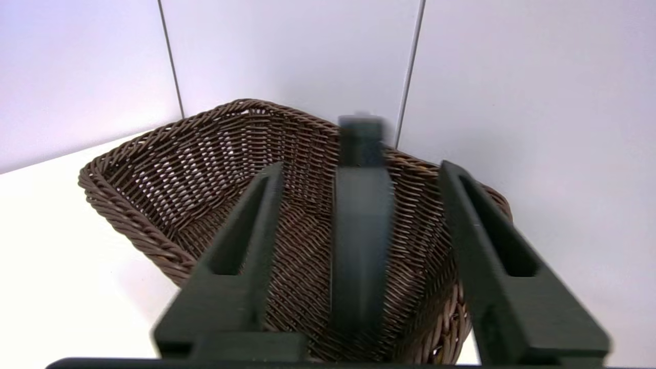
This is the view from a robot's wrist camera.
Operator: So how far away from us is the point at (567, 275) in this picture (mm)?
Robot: Roughly 253mm
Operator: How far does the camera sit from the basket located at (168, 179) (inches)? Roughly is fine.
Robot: Roughly 14in
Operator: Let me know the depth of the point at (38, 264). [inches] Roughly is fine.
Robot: Roughly 12in
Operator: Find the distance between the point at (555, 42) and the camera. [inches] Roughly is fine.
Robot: Roughly 8in
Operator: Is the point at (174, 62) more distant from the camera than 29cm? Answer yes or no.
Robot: Yes
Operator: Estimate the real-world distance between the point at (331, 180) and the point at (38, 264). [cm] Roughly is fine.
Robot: Roughly 29cm
